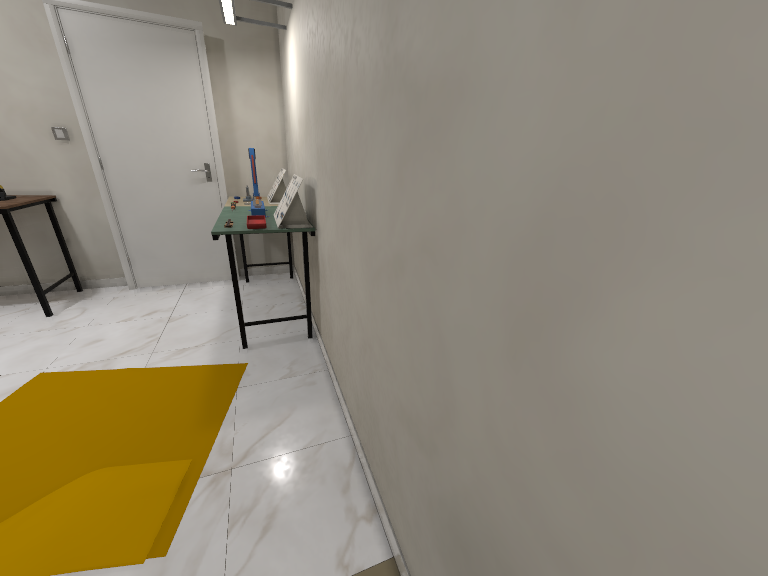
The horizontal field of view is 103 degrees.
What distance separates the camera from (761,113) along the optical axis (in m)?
0.194

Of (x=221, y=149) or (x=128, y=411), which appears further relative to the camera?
(x=221, y=149)

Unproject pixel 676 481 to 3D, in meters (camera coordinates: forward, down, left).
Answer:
(0.256, 0.162, -0.245)

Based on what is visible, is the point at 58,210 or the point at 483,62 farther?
the point at 58,210

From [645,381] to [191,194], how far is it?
124.77 inches

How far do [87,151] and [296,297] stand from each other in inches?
76.42

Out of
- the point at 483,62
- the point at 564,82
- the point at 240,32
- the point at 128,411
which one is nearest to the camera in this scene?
the point at 564,82

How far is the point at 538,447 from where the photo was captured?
392 millimetres

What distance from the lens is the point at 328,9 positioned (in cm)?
108.3

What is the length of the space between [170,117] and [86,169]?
0.785m

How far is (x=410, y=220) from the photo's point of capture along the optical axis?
0.660 m

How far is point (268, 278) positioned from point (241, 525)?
2380mm

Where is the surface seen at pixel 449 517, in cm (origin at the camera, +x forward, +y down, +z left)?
(63.3, 47.4, -13.5)

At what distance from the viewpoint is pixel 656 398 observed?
264 mm

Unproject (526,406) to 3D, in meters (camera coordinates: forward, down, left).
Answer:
(0.404, 0.156, -0.188)

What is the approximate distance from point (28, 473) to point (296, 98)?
2.254 m

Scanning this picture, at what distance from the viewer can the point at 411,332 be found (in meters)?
0.713

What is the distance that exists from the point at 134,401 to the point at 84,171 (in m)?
2.058

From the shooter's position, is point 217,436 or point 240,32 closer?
point 217,436

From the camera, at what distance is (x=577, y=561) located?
0.355m

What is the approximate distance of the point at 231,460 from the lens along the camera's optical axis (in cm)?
127.4

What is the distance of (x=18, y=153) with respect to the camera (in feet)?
7.392

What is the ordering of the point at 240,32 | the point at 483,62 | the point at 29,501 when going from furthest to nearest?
the point at 240,32, the point at 29,501, the point at 483,62
